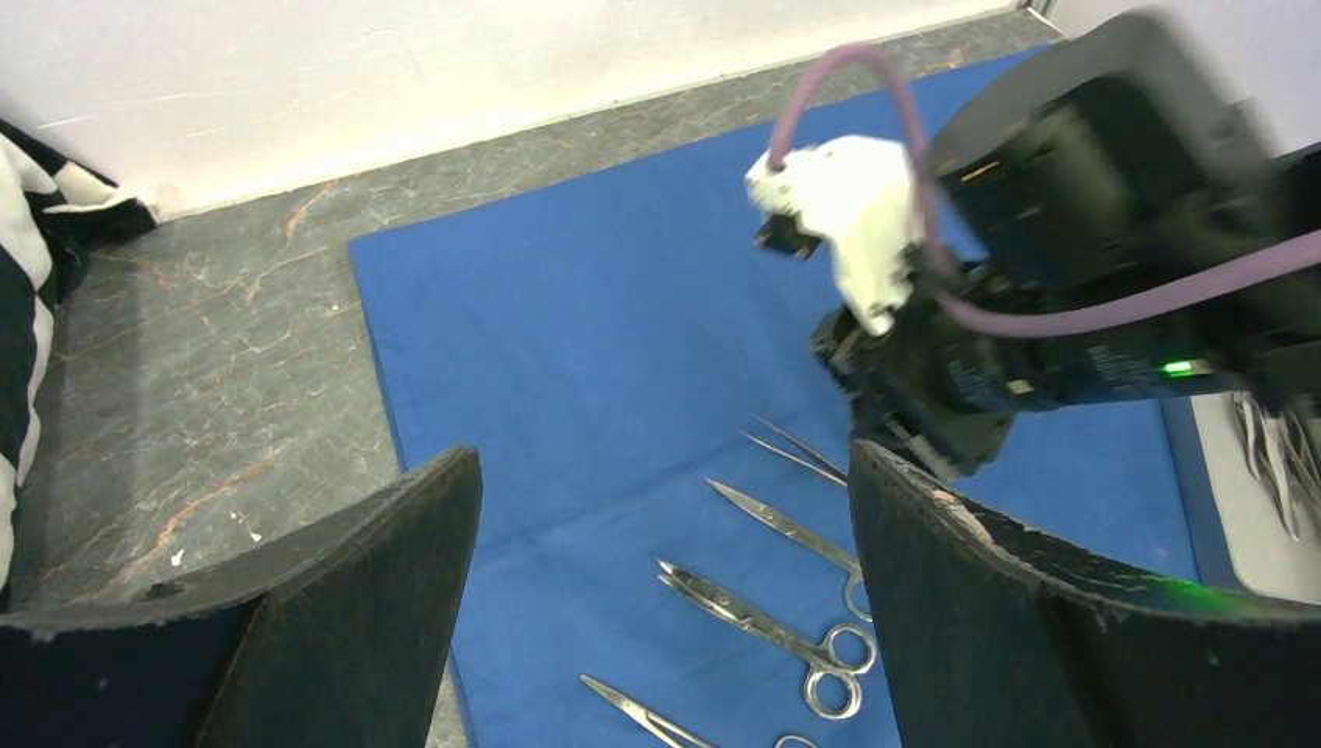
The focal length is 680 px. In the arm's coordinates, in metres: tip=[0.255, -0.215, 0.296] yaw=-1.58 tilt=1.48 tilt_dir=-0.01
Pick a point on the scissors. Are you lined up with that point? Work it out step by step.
Scissors: pixel (712, 599)
Spot straight below the gripper: (661, 687)
Gap right in the picture: about 0.032 m
Gap up in the picture: about 0.049 m
Picture right, in the arm's axes = (cos(yaw), sin(yaw)) = (cos(-1.58), sin(-1.58)) = (-0.009, -1.000)
Picture up, in the arm's axes = (-sin(yaw), cos(yaw)) = (1.000, -0.009)
Move = gap right * picture right + gap up * picture up = 0.032 * (-0.009, -1.000) + 0.049 * (1.000, -0.009) = (0.049, -0.032) m
Target = tip + move = (0.255, -0.215) + (0.049, -0.032) = (0.304, -0.247) m
Length of the move = sqrt(0.049^2 + (-0.032)^2) = 0.059 m
Lined up (within 0.02 m)? 0.059 >= 0.02, so no
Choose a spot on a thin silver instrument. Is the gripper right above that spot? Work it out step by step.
Thin silver instrument: pixel (740, 499)
Spot straight below the gripper: (661, 687)
Gap right in the picture: about 0.052 m
Gap up in the picture: about 0.111 m
Picture right, in the arm's axes = (cos(yaw), sin(yaw)) = (cos(-1.58), sin(-1.58)) = (-0.009, -1.000)
Picture up, in the arm's axes = (-sin(yaw), cos(yaw)) = (1.000, -0.009)
Move = gap right * picture right + gap up * picture up = 0.052 * (-0.009, -1.000) + 0.111 * (1.000, -0.009) = (0.111, -0.053) m
Target = tip + move = (0.255, -0.215) + (0.111, -0.053) = (0.366, -0.268) m
Length of the move = sqrt(0.111^2 + (-0.053)^2) = 0.123 m
Lined up (within 0.02 m)? 0.123 >= 0.02, so no
